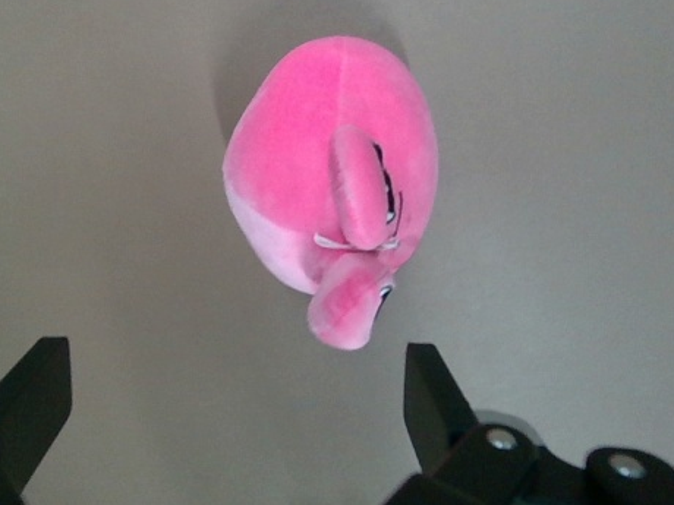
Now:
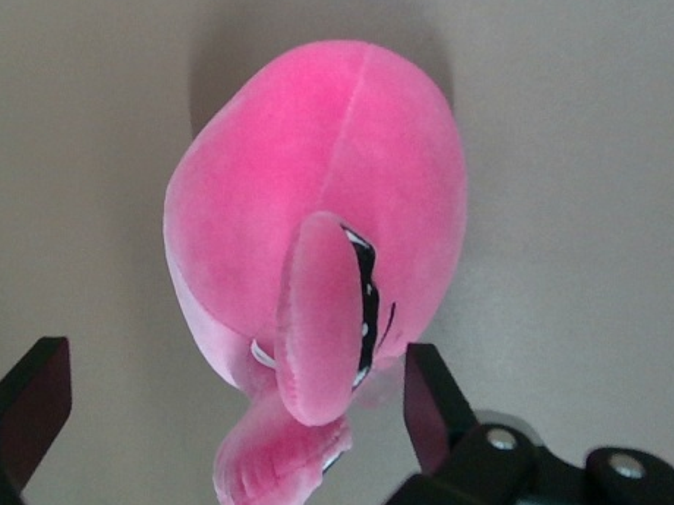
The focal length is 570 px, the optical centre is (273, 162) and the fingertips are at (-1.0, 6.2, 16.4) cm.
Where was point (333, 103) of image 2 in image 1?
[331, 73]
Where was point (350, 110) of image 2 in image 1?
[343, 75]
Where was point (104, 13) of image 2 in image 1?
[137, 58]
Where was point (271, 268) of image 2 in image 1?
[317, 180]
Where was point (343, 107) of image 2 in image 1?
[338, 74]
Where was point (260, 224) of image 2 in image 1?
[302, 157]
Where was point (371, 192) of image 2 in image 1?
[370, 121]
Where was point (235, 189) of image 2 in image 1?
[280, 140]
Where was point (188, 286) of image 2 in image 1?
[259, 213]
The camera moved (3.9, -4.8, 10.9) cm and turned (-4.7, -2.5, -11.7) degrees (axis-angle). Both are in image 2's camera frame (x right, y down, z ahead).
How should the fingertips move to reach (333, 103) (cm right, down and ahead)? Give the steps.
In image 1: (331, 73)
Lens distortion: small
With the camera's turn undone = (331, 73) rotated by (4.7, 2.5, 11.7) degrees = (379, 41)
Disparity in y = 41 - 103 = -62 px
Pixels from centre = 41 - 162 = -121 px
Depth = (focal length * move down - pixels from centre * move ahead) / disparity = (570 * (-4.8) - (-121) * 10.9) / (-62) = (-2736 - (-1318.9)) / (-62) = -1417.1 / (-62) = 22.9 cm
Right of the camera = (x - centre x) * depth / focal length = (333 - 273) * 22.9 / 570 = 2.4 cm
Down from the camera = (y - centre y) * depth / focal length = (103 - 162) * 22.9 / 570 = -2.4 cm
From the fingertips = (right, down, depth) - fingertips = (2.4, -2.4, 22.9) - (-1.0, 6.2, 16.4) = (3.4, -8.6, 6.5) cm
Between the fingers? no
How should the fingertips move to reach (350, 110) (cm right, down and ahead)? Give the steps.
In image 1: (343, 75)
Lens distortion: small
With the camera's turn undone = (343, 75) rotated by (4.7, 2.5, 11.7) degrees = (391, 45)
Disparity in y = 45 - 110 = -65 px
Pixels from centre = 45 - 162 = -117 px
Depth = (focal length * move down - pixels from centre * move ahead) / disparity = (570 * (-4.8) - (-117) * 10.9) / (-65) = (-2736 - (-1275.3)) / (-65) = -1460.7 / (-65) = 22.5 cm
Right of the camera = (x - centre x) * depth / focal length = (350 - 273) * 22.5 / 570 = 3.0 cm
Down from the camera = (y - centre y) * depth / focal length = (110 - 162) * 22.5 / 570 = -2.1 cm
From the fingertips = (right, down, depth) - fingertips = (3.0, -2.1, 22.5) - (-1.0, 6.2, 16.4) = (4.0, -8.3, 6.1) cm
Between the fingers? no
